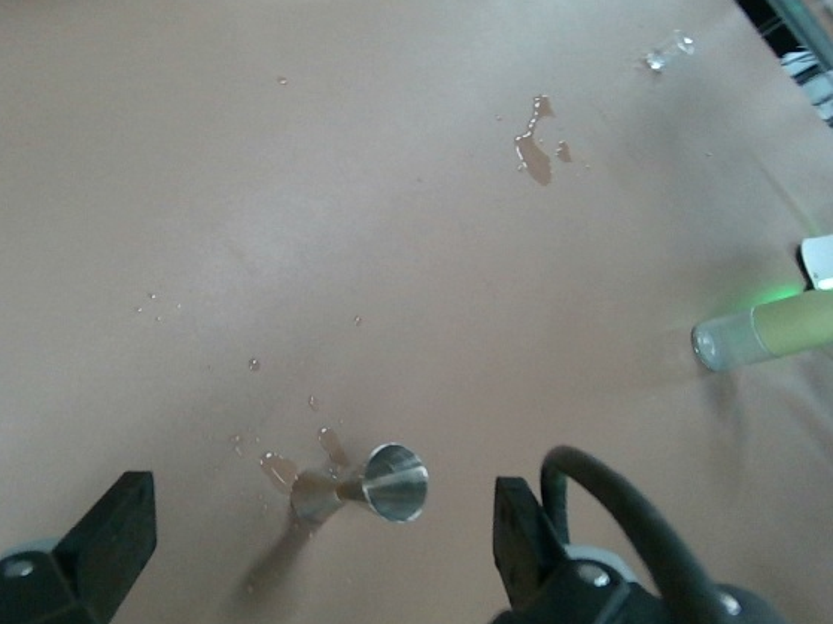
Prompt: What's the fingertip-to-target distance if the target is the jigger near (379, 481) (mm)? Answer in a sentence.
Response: The separation between the fingertips and the jigger near (379, 481) measures 218 mm.

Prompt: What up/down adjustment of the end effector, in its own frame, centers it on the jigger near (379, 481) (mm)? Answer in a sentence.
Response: The TCP, moving up or down in gripper coordinates to center on the jigger near (379, 481), needs to go 82 mm down.

